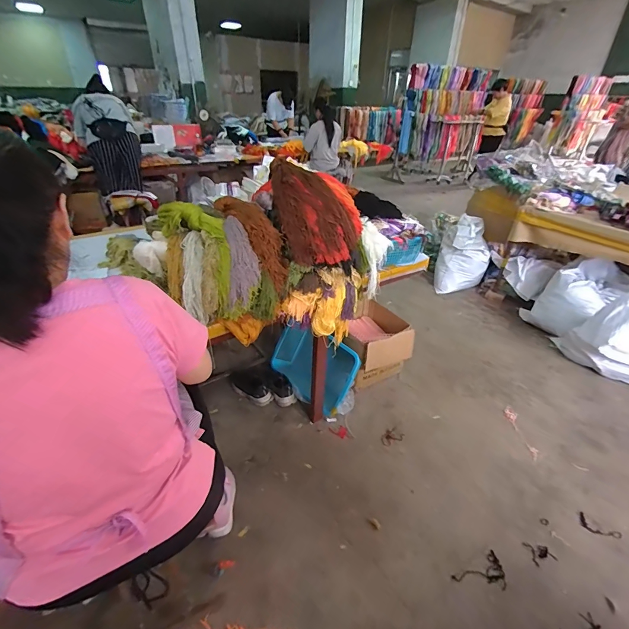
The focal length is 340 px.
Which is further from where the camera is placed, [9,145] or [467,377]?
[467,377]

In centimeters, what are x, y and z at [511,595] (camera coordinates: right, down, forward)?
(56.7, 80.8, 97.2)

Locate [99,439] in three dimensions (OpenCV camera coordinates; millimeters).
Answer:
(-316, 184, 499)

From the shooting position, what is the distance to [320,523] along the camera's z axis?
1.110 metres

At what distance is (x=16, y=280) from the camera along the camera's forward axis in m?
0.439

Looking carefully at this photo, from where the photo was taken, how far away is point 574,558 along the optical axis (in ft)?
3.478

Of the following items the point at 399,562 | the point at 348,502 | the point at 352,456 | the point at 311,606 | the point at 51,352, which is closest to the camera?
the point at 51,352

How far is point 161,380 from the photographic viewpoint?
0.552 metres

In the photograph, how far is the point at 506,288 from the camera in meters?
2.344

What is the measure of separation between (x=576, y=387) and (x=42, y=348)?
77.49 inches

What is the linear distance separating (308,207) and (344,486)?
38.03 inches

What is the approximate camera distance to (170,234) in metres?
0.948

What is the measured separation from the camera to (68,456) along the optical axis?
48.0 cm

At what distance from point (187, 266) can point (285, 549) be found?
2.949ft

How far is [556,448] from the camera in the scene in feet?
4.697

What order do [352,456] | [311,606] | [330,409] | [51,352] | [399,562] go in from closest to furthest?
[51,352], [311,606], [399,562], [352,456], [330,409]

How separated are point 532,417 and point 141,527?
1.614 m

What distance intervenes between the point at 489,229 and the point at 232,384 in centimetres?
219.3

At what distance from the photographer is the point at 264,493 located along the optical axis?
1.191 m

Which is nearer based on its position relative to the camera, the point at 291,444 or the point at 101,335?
the point at 101,335

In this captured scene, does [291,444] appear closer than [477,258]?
Yes

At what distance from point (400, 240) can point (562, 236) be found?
1.448 metres

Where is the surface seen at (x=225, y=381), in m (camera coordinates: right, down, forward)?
(-0.429, 0.326, 1.634)
